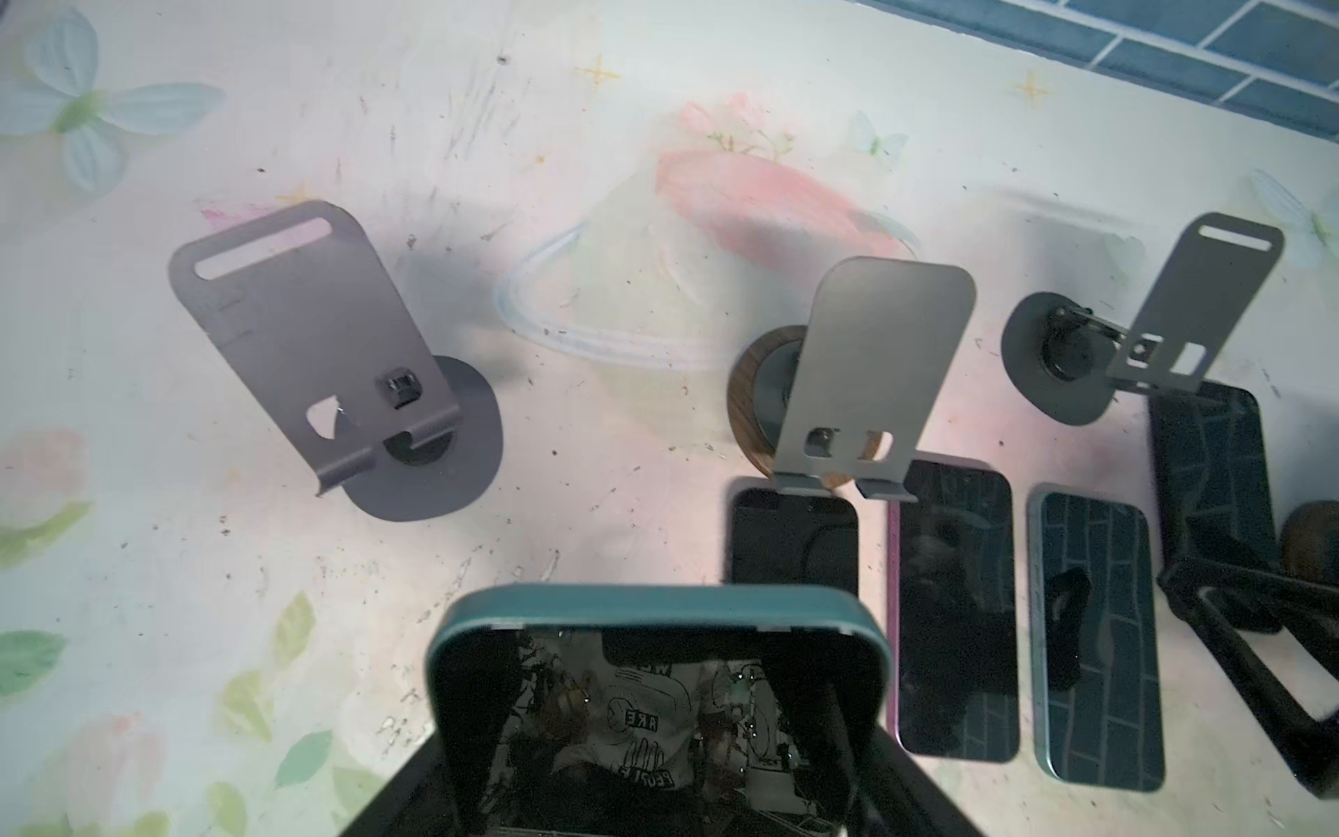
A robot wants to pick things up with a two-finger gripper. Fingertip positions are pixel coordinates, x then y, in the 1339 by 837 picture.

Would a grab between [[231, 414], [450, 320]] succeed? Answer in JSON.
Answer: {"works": true}

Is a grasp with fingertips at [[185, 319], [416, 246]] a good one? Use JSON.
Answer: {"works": true}

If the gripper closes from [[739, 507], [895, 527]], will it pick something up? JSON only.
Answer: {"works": false, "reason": "off_balance"}

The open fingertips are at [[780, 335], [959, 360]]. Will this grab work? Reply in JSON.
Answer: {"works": true}

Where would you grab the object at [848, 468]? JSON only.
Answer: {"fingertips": [[782, 340], [957, 378]]}

